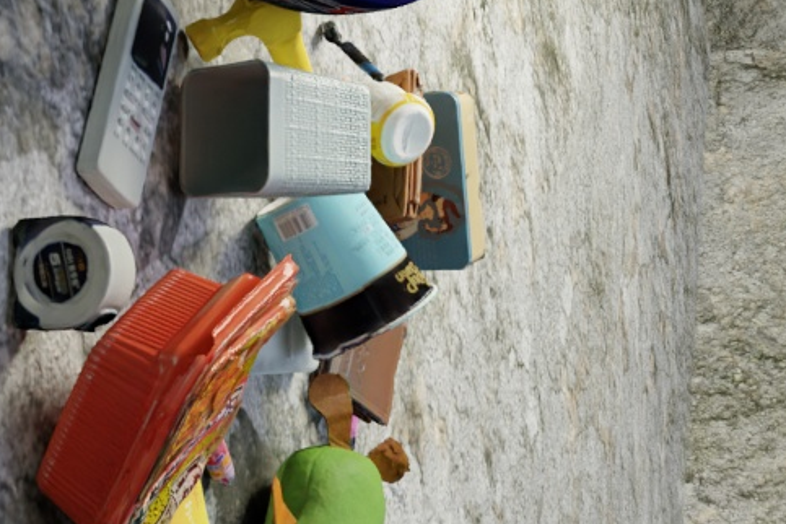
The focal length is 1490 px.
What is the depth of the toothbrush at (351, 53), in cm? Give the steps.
Edges: (322, 23), (379, 80)
Actual span parallel to the image plane ≈ 6.5 cm
Span in pixels = √((379 - 322)² + (80 - 23)²) = 81 px
Depth = focal length · actual span / span in pixels = 1490 · 6.5 / 81 = 119.6 cm
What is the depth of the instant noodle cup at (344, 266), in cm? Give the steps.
Edges: (282, 199), (355, 346)
Actual span parallel to the image plane ≈ 12.5 cm
Span in pixels = √((355 - 282)² + (346 - 199)²) = 164 px
Depth = focal length · actual span / span in pixels = 1490 · 12.5 / 164 = 113.6 cm
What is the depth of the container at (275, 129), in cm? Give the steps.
Edges: (179, 128), (370, 128)
Actual span parallel to the image plane ≈ 13.3 cm
Span in pixels = 370 - 179 = 191 px
Depth = focal length · actual span / span in pixels = 1490 · 13.3 / 191 = 103.8 cm
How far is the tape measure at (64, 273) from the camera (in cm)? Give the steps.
Edges: (8, 273), (136, 273)
Actual span parallel to the image plane ≈ 7.1 cm
Span in pixels = 136 - 8 = 128 px
Depth = focal length · actual span / span in pixels = 1490 · 7.1 / 128 = 82.6 cm
